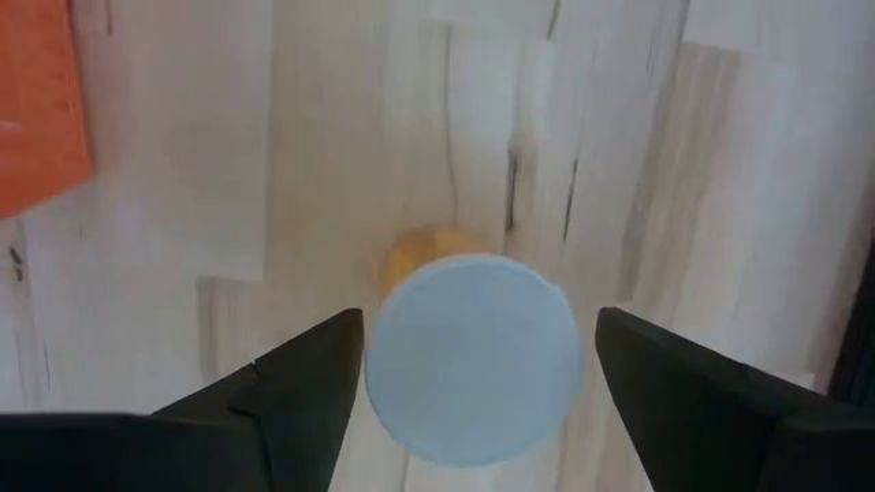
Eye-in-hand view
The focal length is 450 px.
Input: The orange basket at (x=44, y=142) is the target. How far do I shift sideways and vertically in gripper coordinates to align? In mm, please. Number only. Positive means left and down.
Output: (+105, -43)
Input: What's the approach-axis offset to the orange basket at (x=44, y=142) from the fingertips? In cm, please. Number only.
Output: 1.2
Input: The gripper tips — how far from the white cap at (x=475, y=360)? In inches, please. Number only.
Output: 0.8
